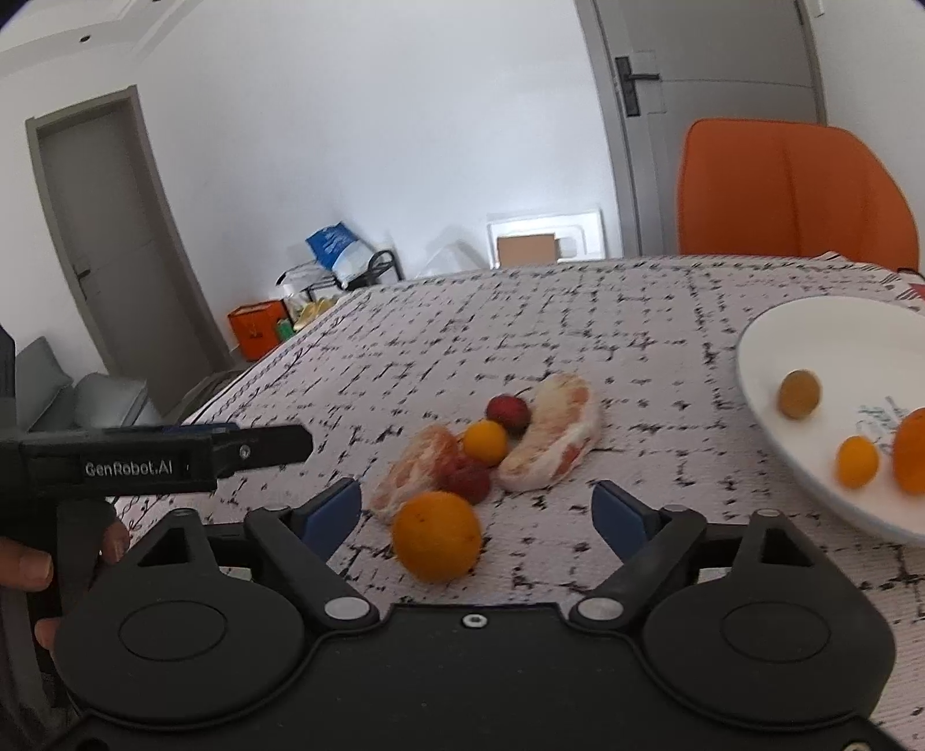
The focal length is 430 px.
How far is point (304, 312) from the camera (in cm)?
205.1
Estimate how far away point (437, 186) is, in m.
1.70
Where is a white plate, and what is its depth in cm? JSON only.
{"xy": [810, 329], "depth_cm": 21.5}
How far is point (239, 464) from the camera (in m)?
0.16
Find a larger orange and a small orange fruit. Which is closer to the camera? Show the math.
Larger orange: at (437, 534), depth ≈ 15.9 cm
Small orange fruit: at (485, 442), depth ≈ 22.3 cm
Compare the depths: 15.9 < 22.3
Closer: larger orange
